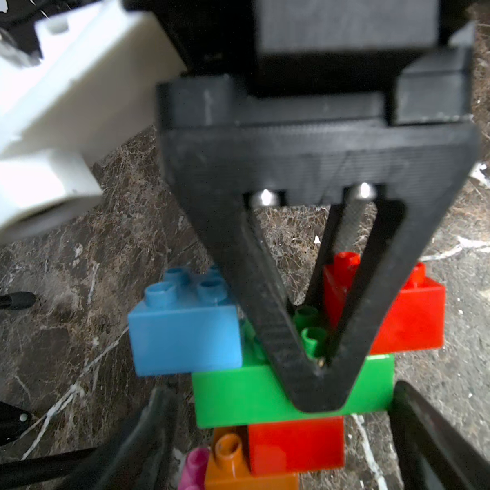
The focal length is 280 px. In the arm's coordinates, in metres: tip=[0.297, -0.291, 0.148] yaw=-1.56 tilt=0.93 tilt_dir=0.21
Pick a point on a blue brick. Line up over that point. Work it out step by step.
Blue brick: pixel (186, 340)
Going straight down, the gripper lands at: (278, 393)
Gap right in the image ≈ -0.020 m
Gap up in the image ≈ 0.014 m
Image right, in the arm's axes = (cos(yaw), sin(yaw)) = (cos(-1.56), sin(-1.56)) = (0.011, -1.000)
Image up, in the arm's axes = (-sin(yaw), cos(yaw)) = (1.000, 0.011)
Move = gap right · image right + gap up · image up = -0.020 · (0.011, -1.000) + 0.014 · (1.000, 0.011) = (0.014, 0.020) m
Target = tip + move = (0.297, -0.291) + (0.014, 0.020) = (0.311, -0.271) m
Length of the move = √(0.014² + 0.020²) = 0.024 m
Lined up already (within 0.02 m)? 0.024 ≥ 0.02, so no
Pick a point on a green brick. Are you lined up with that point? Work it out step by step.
Green brick: pixel (241, 399)
Going straight down, the gripper lands at: (278, 393)
Gap right in the image ≈ -0.008 m
Gap up in the image ≈ -0.001 m
Image right, in the arm's axes = (cos(yaw), sin(yaw)) = (cos(-1.56), sin(-1.56)) = (0.011, -1.000)
Image up, in the arm's axes = (-sin(yaw), cos(yaw)) = (1.000, 0.011)
Move = gap right · image right + gap up · image up = -0.008 · (0.011, -1.000) + (-0.001) · (1.000, 0.011) = (-0.001, 0.008) m
Target = tip + move = (0.297, -0.291) + (-0.001, 0.008) = (0.296, -0.283) m
Length of the move = √((-0.001)² + 0.008²) = 0.008 m
Lined up (within 0.02 m)? 0.008 < 0.02, so yes
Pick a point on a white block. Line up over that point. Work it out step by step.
White block: pixel (21, 141)
Going straight down, the gripper lands at: (278, 393)
Gap right in the image ≈ -0.048 m
Gap up in the image ≈ 0.056 m
Image right, in the arm's axes = (cos(yaw), sin(yaw)) = (cos(-1.56), sin(-1.56)) = (0.011, -1.000)
Image up, in the arm's axes = (-sin(yaw), cos(yaw)) = (1.000, 0.011)
Move = gap right · image right + gap up · image up = -0.048 · (0.011, -1.000) + 0.056 · (1.000, 0.011) = (0.055, 0.049) m
Target = tip + move = (0.297, -0.291) + (0.055, 0.049) = (0.352, -0.242) m
Length of the move = √(0.055² + 0.049²) = 0.074 m
Lined up already (within 0.02 m)? 0.074 ≥ 0.02, so no
